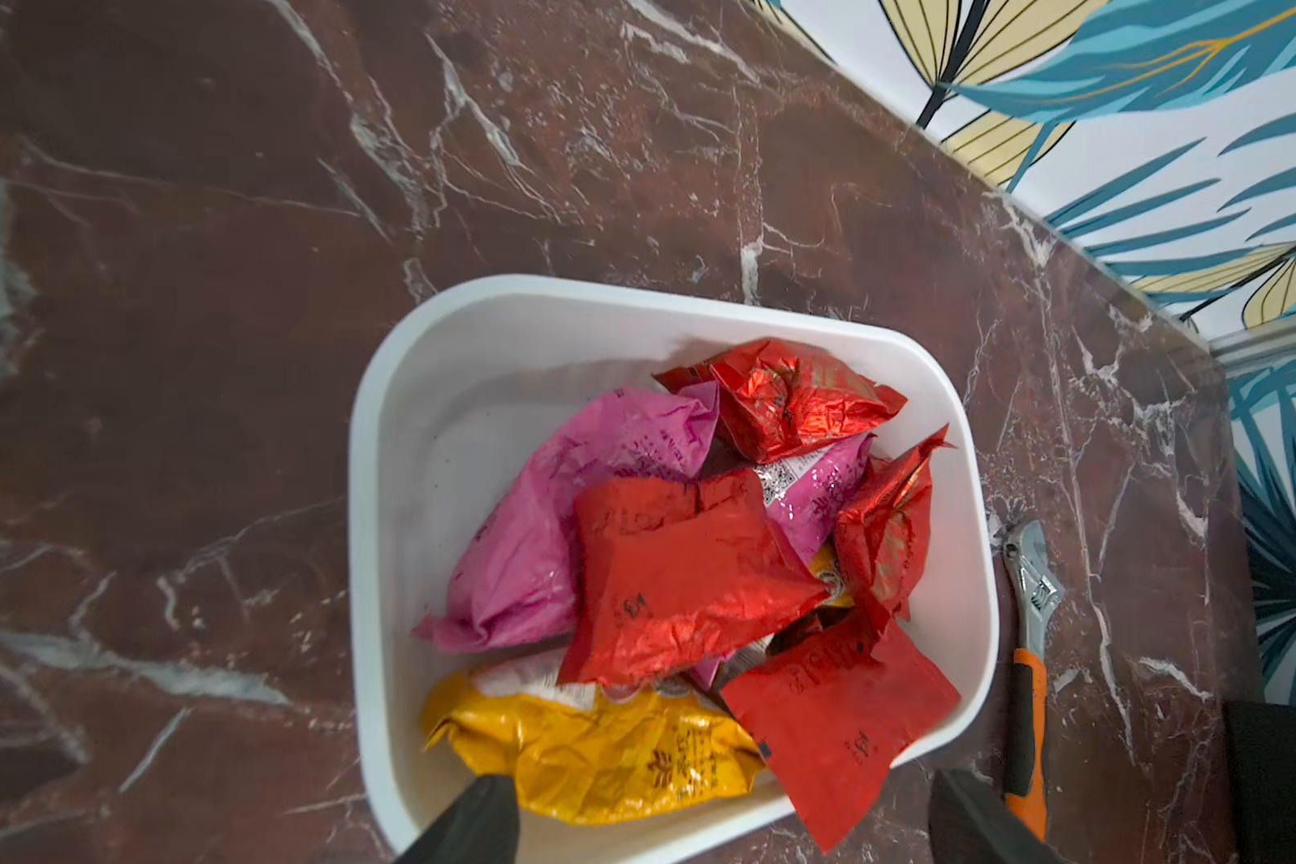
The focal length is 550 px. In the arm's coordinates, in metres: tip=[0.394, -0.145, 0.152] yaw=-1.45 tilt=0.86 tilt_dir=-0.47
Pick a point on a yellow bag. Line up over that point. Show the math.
Yellow bag: at (602, 752)
Spot straight below the gripper: (570, 717)
Offset right in the picture ~ 0.010 m
Offset up in the picture ~ -0.010 m
Picture right, in the arm's axes = (cos(yaw), sin(yaw)) = (cos(-1.45), sin(-1.45)) = (0.121, -0.993)
Picture up, in the arm's axes = (-sin(yaw), cos(yaw)) = (0.993, 0.121)
Move = offset right * picture right + offset up * picture up = 0.010 * (0.121, -0.993) + (-0.010) * (0.993, 0.121) = (-0.009, -0.011) m
New position = tip + move = (0.394, -0.145) + (-0.009, -0.011) = (0.385, -0.156) m
Length of the move = sqrt((-0.009)**2 + (-0.011)**2) = 0.014 m
Already lined up (within 0.02 m)? 0.014 < 0.02, so yes
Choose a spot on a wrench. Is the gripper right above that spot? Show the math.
Wrench: at (1027, 658)
Spot straight below the gripper: (570, 717)
Offset right in the picture ~ 0.301 m
Offset up in the picture ~ 0.000 m
Picture right, in the arm's axes = (cos(yaw), sin(yaw)) = (cos(-1.45), sin(-1.45)) = (0.121, -0.993)
Picture up, in the arm's axes = (-sin(yaw), cos(yaw)) = (0.993, 0.121)
Move = offset right * picture right + offset up * picture up = 0.301 * (0.121, -0.993) + 0.000 * (0.993, 0.121) = (0.036, -0.299) m
New position = tip + move = (0.394, -0.145) + (0.036, -0.299) = (0.430, -0.444) m
Length of the move = sqrt(0.036**2 + (-0.299)**2) = 0.301 m
Lined up (within 0.02 m)? 0.301 >= 0.02, so no
